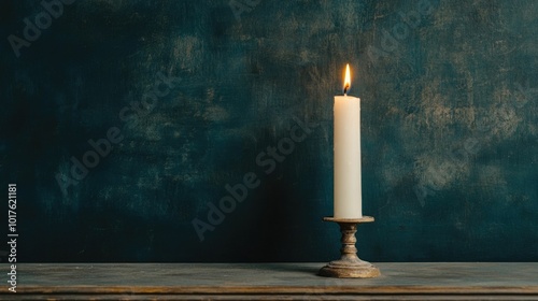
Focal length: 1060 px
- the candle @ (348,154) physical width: 4 cm.
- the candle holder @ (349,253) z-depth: 177 cm.
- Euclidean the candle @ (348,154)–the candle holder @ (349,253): 17 cm.
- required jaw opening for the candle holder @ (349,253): 10 cm.
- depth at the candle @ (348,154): 178 cm.
